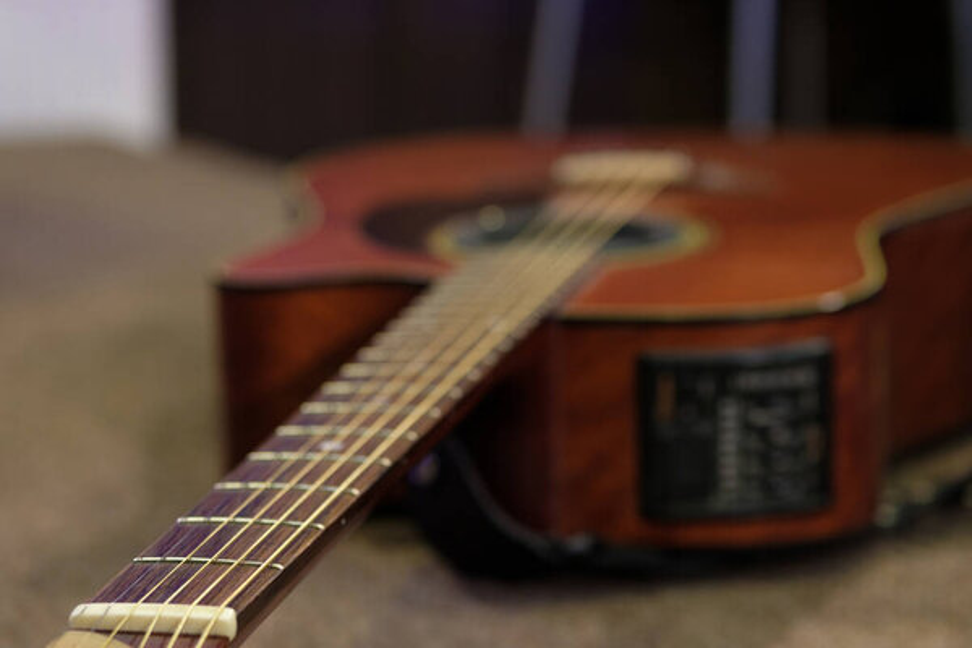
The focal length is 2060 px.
In the real world, the longest dimension of the fret wire at [281, 486] is about 4.6 cm.
The distance between the lens and the fret wire at [281, 486] is 64.9 cm.
